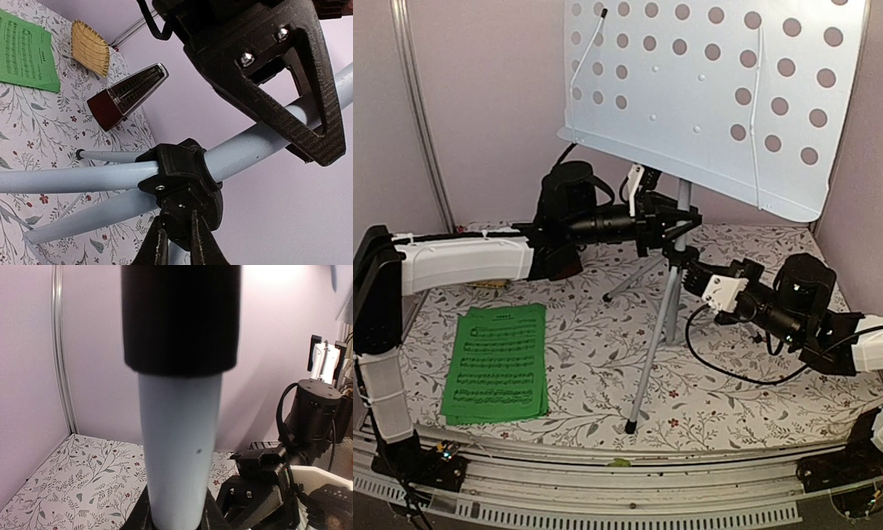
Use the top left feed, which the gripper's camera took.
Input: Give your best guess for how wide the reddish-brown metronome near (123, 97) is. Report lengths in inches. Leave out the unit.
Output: 2.9
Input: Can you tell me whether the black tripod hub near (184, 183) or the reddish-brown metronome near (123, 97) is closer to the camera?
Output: black tripod hub
